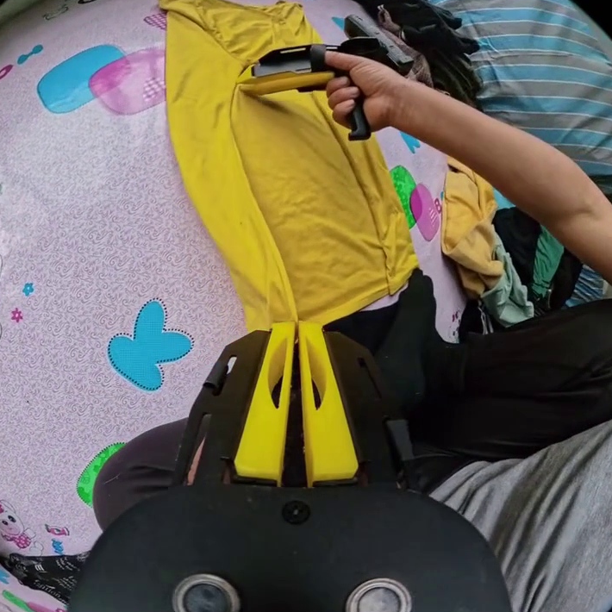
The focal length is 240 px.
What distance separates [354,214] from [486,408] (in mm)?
413

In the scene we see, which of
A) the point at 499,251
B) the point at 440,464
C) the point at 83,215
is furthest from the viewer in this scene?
the point at 499,251

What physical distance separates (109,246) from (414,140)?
74.0 cm

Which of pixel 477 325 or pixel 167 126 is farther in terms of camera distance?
pixel 477 325

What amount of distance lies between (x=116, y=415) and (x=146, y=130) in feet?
1.228

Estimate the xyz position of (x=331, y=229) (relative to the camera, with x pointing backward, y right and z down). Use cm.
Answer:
(-39.2, 4.3, -12.6)

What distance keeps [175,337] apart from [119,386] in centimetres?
9.7

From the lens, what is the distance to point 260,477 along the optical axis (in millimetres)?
55

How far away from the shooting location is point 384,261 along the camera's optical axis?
468mm

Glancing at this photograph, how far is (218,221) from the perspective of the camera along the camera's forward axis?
0.883 feet

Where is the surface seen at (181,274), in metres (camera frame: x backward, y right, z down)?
(-0.276, -0.153, -0.042)

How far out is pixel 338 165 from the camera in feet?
1.313

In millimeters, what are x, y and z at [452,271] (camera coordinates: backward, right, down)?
(-658, 439, -111)

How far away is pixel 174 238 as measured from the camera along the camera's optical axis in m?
0.269

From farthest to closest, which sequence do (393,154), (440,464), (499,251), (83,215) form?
(499,251) → (393,154) → (440,464) → (83,215)

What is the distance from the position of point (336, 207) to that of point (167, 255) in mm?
279

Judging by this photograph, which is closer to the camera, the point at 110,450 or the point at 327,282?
the point at 110,450

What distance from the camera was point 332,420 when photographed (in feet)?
0.239

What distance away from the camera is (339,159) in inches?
15.79

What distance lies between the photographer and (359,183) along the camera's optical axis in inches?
16.96

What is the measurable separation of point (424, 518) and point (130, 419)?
33.3cm

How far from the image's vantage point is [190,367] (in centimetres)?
28.2

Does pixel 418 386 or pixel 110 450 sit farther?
pixel 418 386
